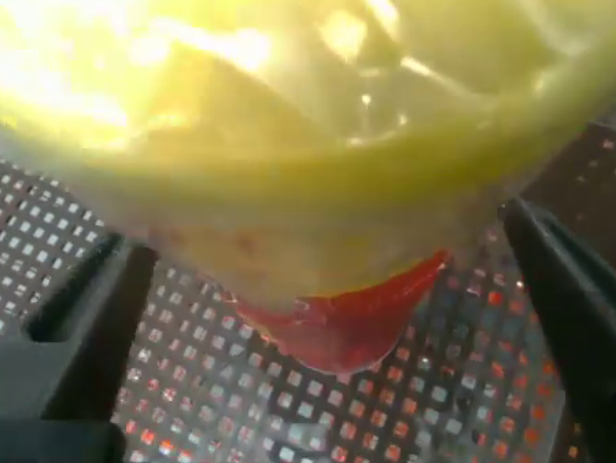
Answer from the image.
How far does pixel [202, 422] lie from the point of view of this shot? Tell me briefly.

The distance between the lens and pixel [202, 422] is 21.7 cm.

What is the direct line distance between pixel [10, 264] and pixel [390, 389]? Tell me briefly.

The vector from pixel [10, 264] to pixel [390, 389] has a length of 22.1 cm.

Pixel [390, 389] — depth? Tell me briefly.

Seen from the camera, pixel [390, 389] lies at a depth of 21.5 cm.

how far away is pixel [353, 386] from pixel [168, 320]
Tell me briefly.

Measured in 3D, the distance from pixel [168, 320] to pixel [353, 386] is 10.2 cm.

Would you say pixel [10, 264] or pixel [353, 386] is farther from the camera? Tell me briefly.

When pixel [10, 264] and pixel [353, 386] are compared by camera distance, the farther is pixel [10, 264].

Find the real distance, not the image one, between pixel [480, 286] and pixel [140, 405]. Tell me briefly.

Measured in 3D, the distance from pixel [480, 286] to pixel [140, 405] is 18.2 cm.

